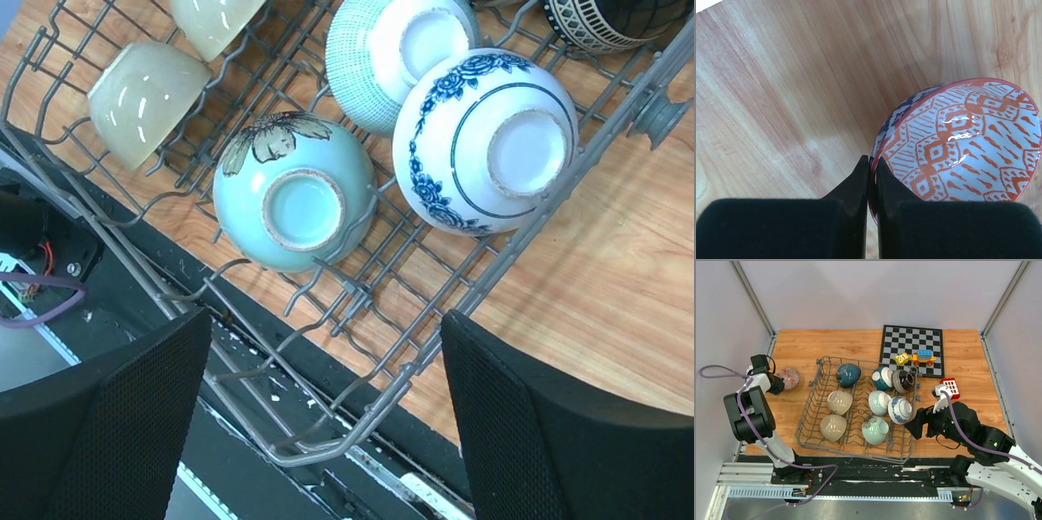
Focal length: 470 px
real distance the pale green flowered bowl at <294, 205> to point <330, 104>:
15.2 cm
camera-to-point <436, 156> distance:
26.3 cm
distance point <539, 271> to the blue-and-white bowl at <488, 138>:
11.9 cm
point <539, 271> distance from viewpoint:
32.1 cm
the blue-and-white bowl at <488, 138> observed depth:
24.6 cm
